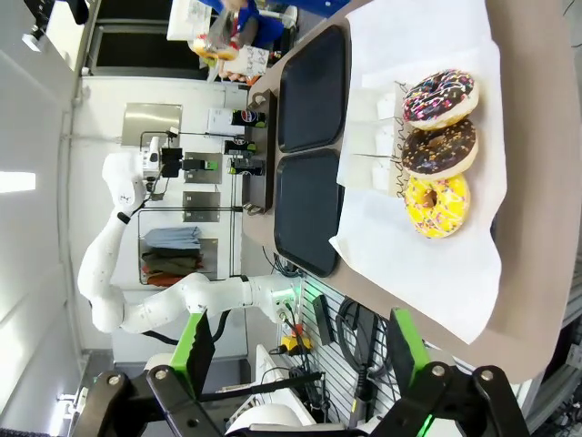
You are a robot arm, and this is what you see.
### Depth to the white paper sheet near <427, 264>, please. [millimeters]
Around 394 millimeters.

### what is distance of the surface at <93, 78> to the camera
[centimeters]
Around 377.4 centimeters.

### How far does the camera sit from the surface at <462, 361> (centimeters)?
Around 35.3 centimeters.

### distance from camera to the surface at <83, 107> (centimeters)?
Around 378.6 centimeters.

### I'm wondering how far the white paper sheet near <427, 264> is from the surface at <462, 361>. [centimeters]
Around 13.6 centimeters.

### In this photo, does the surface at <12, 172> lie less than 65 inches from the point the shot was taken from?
Nope.

